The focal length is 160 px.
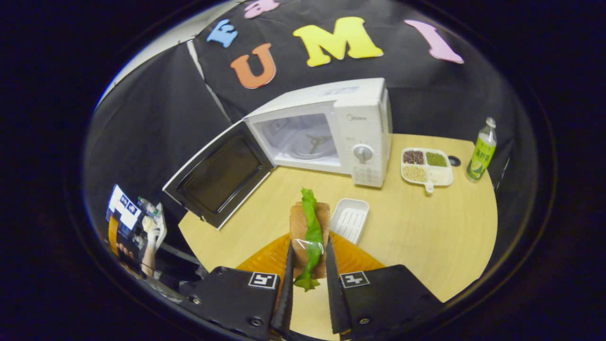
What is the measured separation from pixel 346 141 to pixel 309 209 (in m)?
0.21

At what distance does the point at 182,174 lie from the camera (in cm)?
32.3

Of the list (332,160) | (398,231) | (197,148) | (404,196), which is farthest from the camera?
(197,148)

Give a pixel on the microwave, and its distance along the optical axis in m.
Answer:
[364, 118], 0.236 m

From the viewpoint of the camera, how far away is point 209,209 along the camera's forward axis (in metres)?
0.40

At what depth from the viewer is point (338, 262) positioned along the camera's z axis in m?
0.09

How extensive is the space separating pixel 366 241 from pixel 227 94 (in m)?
1.01

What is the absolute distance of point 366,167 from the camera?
325 millimetres

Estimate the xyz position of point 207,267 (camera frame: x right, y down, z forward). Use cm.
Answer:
(-30.2, 32.8, 30.6)

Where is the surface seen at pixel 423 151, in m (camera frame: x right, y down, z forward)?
(0.401, -0.086, 0.398)

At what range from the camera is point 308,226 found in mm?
127

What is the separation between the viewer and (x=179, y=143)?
2.920ft

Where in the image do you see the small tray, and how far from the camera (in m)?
(350, 219), 0.320 m

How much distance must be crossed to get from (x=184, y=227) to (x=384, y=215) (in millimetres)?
793

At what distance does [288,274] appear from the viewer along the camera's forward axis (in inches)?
3.03

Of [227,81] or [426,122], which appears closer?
[426,122]

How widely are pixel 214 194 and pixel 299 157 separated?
0.32m

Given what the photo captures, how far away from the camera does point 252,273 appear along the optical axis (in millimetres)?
66

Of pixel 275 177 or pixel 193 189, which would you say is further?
pixel 275 177
